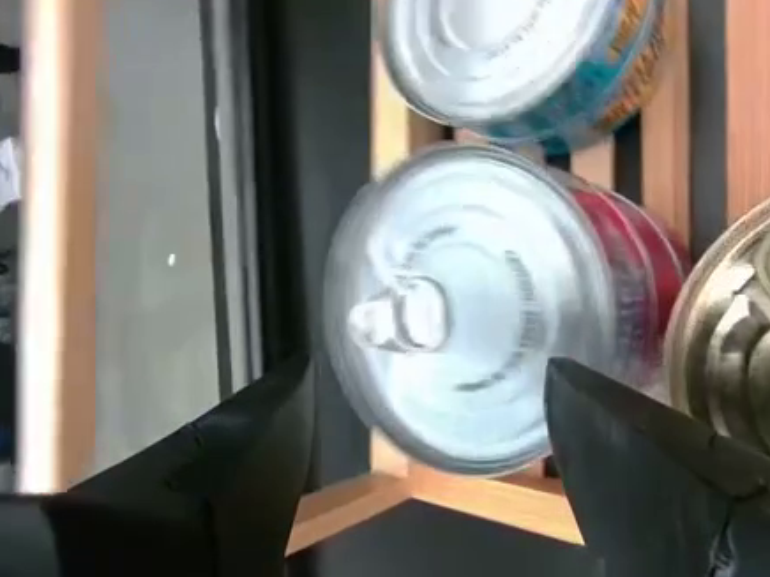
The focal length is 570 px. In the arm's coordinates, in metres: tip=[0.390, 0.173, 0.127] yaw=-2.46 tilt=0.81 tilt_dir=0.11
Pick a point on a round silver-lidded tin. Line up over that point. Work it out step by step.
Round silver-lidded tin: pixel (521, 36)
Going straight down, the gripper lands at: (513, 366)
Error right in the picture ≈ -0.015 m
Error up in the picture ≈ 0.096 m
Picture right, in the arm's axes = (cos(yaw), sin(yaw)) = (cos(-2.46), sin(-2.46)) = (-0.777, -0.630)
Picture up, in the arm's axes = (-sin(yaw), cos(yaw)) = (0.630, -0.777)
Move = error right × picture right + error up × picture up = -0.015 × (-0.777, -0.630) + 0.096 × (0.630, -0.777) = (0.072, -0.065) m
Target = tip + move = (0.390, 0.173) + (0.072, -0.065) = (0.462, 0.108) m
Distance to move = √(0.072² + (-0.065)²) = 0.097 m
Lined up before moving (within 0.02 m)? 0.097 ≥ 0.02, so no
